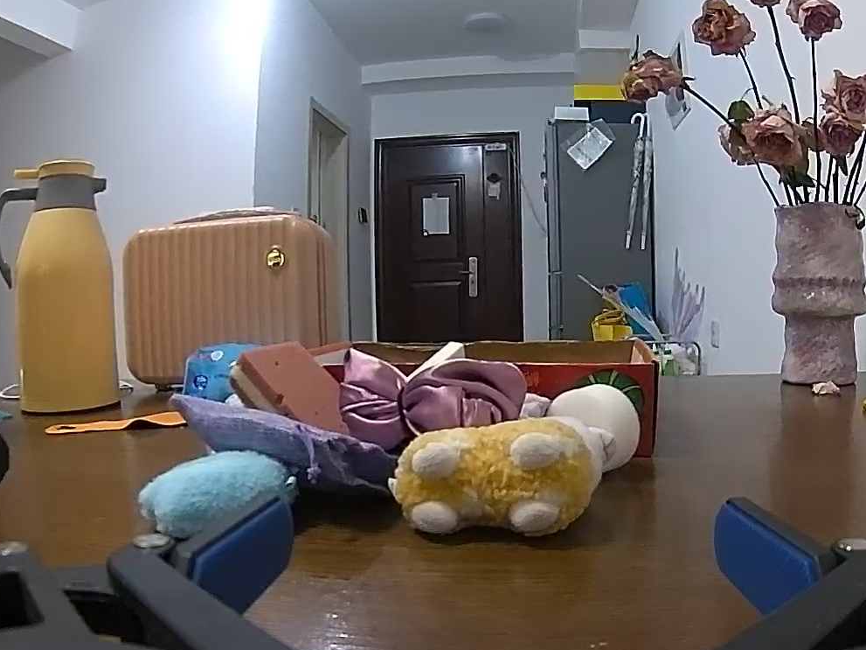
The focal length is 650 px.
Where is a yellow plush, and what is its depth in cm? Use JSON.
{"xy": [530, 474], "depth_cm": 31.2}
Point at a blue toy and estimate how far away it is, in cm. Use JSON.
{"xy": [200, 490], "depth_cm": 30.2}
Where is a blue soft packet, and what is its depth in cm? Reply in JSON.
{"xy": [205, 372], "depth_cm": 72.9}
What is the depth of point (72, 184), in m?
0.66
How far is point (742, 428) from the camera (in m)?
0.57
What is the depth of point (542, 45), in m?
4.49
